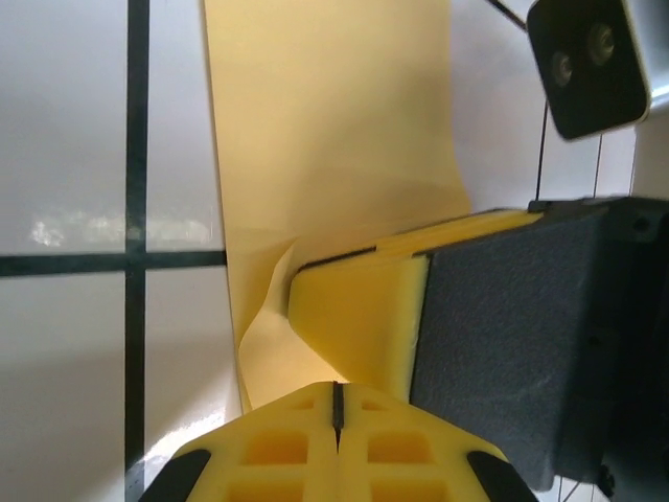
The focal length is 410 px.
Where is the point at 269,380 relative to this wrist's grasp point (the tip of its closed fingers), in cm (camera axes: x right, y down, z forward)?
(-1.8, -0.1, 1.6)

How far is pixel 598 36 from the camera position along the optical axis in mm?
101

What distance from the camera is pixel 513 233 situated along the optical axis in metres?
0.080

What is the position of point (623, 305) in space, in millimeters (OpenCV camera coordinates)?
(61, 11, 86)

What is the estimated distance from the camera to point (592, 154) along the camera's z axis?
0.272m

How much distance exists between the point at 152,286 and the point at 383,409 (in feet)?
0.174

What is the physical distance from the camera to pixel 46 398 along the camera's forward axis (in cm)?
7.5

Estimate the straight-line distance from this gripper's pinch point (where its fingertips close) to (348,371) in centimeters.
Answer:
0.8

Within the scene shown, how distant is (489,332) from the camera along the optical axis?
0.082 meters

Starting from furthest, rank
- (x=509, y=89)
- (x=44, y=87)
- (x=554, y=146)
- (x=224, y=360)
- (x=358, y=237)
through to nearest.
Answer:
1. (x=554, y=146)
2. (x=509, y=89)
3. (x=358, y=237)
4. (x=224, y=360)
5. (x=44, y=87)

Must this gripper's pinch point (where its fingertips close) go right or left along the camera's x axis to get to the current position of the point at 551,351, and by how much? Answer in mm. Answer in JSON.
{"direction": "right", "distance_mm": 43}

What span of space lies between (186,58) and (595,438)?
4.68 inches

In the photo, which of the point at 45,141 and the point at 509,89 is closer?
the point at 45,141

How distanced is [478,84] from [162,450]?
16.4cm

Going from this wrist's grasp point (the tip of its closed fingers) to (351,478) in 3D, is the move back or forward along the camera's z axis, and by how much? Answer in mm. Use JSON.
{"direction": "back", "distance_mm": 36}

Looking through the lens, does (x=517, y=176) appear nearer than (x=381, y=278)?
No

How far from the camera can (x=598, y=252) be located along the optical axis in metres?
0.081

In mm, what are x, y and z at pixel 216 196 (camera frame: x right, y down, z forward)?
(-26, -13, 94)

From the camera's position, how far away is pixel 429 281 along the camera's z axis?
82 mm

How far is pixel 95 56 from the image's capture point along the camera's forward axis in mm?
74

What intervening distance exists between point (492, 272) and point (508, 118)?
13.1cm

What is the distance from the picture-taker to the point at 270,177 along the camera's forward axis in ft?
0.337

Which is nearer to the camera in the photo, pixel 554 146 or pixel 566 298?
pixel 566 298

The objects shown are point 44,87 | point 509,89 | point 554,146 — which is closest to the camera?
point 44,87

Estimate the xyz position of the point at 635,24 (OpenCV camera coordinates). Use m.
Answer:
(0.067, -0.051, 0.091)

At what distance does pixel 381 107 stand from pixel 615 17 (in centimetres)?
6.1

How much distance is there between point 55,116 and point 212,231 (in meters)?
0.036
